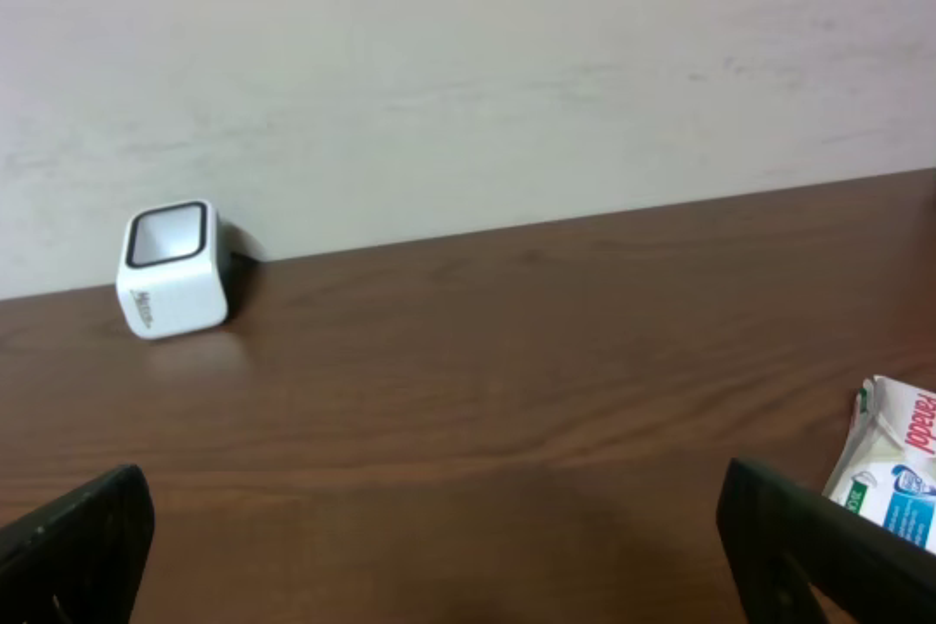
The off-center distance of the packet from the gripper centerline is 21.4 centimeters to the right.
The along-axis distance from the fingertips to the packet works out to 12.6 centimeters.
